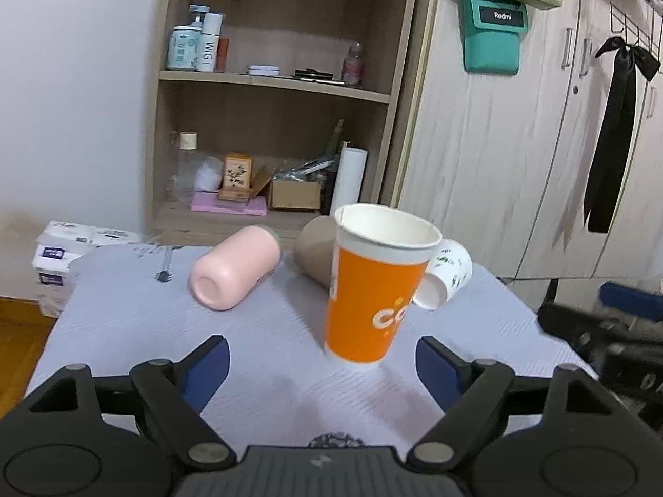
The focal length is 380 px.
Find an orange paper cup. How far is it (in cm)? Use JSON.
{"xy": [383, 249], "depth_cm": 26.5}
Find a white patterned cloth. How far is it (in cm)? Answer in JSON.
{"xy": [283, 393], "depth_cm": 28.9}
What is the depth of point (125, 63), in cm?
86.4
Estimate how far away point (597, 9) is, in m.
0.583
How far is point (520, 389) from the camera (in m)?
0.083
